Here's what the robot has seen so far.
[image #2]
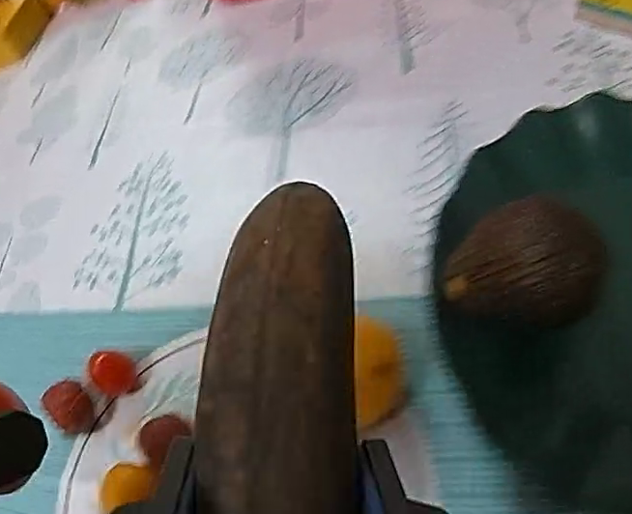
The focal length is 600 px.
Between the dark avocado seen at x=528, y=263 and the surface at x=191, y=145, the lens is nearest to the dark avocado seen at x=528, y=263.
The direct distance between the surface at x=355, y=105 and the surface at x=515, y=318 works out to 21 centimeters.
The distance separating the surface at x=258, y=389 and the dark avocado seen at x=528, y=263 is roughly 17 centimeters.
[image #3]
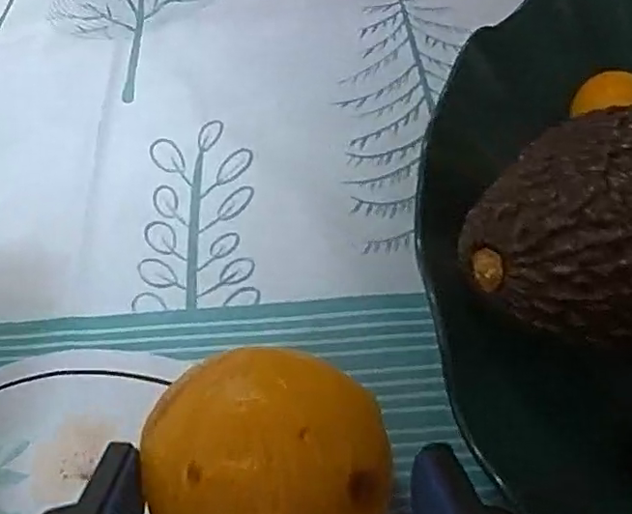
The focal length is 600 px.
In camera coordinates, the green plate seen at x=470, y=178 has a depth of 15 centimeters.
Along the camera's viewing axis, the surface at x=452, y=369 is 12 centimeters out.
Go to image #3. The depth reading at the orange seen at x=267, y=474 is 10 centimeters.
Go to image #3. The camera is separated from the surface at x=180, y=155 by 19 centimeters.
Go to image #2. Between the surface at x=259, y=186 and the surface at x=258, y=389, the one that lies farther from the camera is the surface at x=259, y=186.
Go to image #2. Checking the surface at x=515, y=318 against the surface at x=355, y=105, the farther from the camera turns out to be the surface at x=355, y=105.
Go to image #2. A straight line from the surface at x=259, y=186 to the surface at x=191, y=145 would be 8 centimeters long.
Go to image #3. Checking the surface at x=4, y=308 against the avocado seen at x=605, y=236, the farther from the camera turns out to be the surface at x=4, y=308.
